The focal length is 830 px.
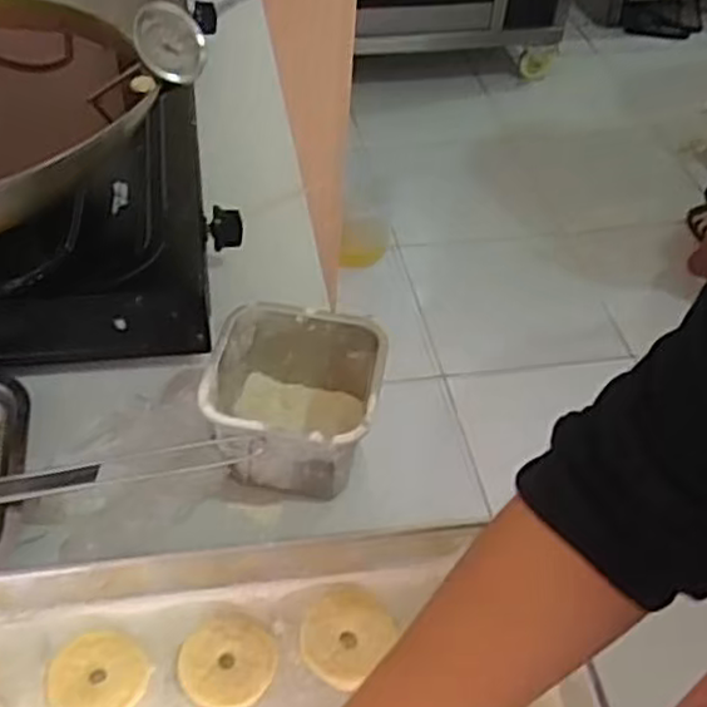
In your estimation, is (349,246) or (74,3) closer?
(74,3)

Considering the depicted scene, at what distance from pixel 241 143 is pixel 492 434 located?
2.306 ft

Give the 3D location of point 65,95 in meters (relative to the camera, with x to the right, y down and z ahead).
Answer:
(-0.297, -0.264, 0.843)

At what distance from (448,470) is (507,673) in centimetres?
118.5

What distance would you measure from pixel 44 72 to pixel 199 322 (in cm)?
35.5

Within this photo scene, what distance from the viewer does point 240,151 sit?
133.3cm

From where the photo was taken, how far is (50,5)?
0.72 metres

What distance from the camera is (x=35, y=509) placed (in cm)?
58.0

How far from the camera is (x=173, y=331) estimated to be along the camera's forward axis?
2.134 feet

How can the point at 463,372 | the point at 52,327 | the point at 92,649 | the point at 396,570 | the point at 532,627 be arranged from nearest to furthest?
the point at 532,627
the point at 92,649
the point at 396,570
the point at 52,327
the point at 463,372

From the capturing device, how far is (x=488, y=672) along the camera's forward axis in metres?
0.38

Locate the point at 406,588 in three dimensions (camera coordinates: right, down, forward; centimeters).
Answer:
(3.4, 15.7, 55.3)

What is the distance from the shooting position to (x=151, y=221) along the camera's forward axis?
2.184ft

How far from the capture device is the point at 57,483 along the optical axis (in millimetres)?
555

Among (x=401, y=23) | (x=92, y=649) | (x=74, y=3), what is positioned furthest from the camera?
(x=401, y=23)

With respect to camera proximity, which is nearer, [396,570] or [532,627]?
[532,627]

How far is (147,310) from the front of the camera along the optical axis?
2.056 ft

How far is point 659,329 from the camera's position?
5.711ft

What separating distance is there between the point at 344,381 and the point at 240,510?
0.424 ft

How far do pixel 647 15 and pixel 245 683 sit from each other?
2.30 m

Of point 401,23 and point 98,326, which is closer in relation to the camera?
point 98,326

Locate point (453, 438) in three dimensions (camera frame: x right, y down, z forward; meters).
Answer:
(0.184, 0.160, 1.576)

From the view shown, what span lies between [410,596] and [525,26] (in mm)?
1869
